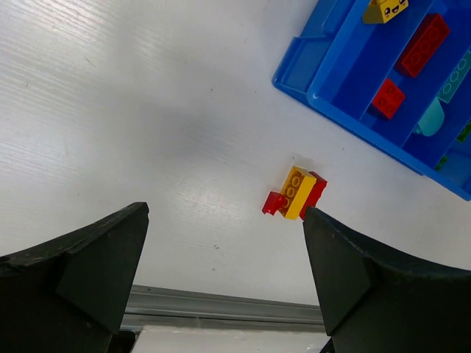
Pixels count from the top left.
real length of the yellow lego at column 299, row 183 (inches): 2.6
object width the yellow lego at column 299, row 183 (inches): 1.4
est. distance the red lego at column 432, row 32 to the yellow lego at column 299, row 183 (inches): 9.2
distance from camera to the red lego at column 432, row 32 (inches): 13.1
